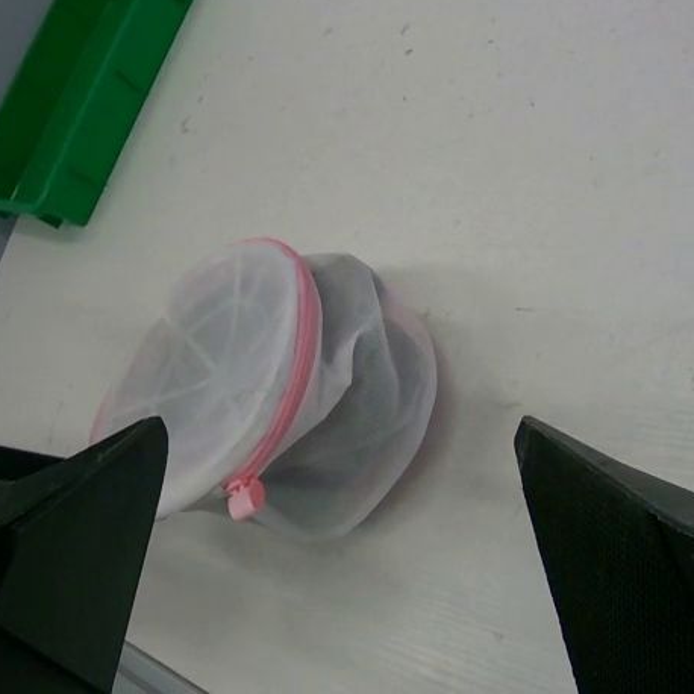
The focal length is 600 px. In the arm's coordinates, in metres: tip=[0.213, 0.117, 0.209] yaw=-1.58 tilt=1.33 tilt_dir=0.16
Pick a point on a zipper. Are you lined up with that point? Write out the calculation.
Zipper: pixel (244, 488)
Where the gripper would land if it went straight down: (559, 503)
Gap right in the image: about -0.097 m
Gap up in the image: about -0.002 m
Image right, in the arm's axes = (cos(yaw), sin(yaw)) = (cos(-1.58), sin(-1.58)) = (-0.009, -1.000)
Image up, in the arm's axes = (-sin(yaw), cos(yaw)) = (1.000, -0.009)
Move = gap right * image right + gap up * image up = -0.097 * (-0.009, -1.000) + (-0.002) * (1.000, -0.009) = (-0.001, 0.097) m
New position = tip + move = (0.213, 0.117) + (-0.001, 0.097) = (0.212, 0.214) m
Distance to move = sqrt((-0.001)^2 + 0.097^2) = 0.097 m
Lined up (within 0.02 m)? 0.097 >= 0.02, so no
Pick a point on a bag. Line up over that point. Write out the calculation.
Bag: pixel (288, 375)
Where the gripper would land if it went straight down: (559, 503)
Gap right in the image: about -0.079 m
Gap up in the image: about 0.047 m
Image right, in the arm's axes = (cos(yaw), sin(yaw)) = (cos(-1.58), sin(-1.58)) = (-0.009, -1.000)
Image up, in the arm's axes = (-sin(yaw), cos(yaw)) = (1.000, -0.009)
Move = gap right * image right + gap up * image up = -0.079 * (-0.009, -1.000) + 0.047 * (1.000, -0.009) = (0.048, 0.079) m
New position = tip + move = (0.213, 0.117) + (0.048, 0.079) = (0.261, 0.196) m
Distance to move = sqrt(0.048^2 + 0.079^2) = 0.092 m
Lined up before moving (within 0.02 m)? 0.092 >= 0.02, so no
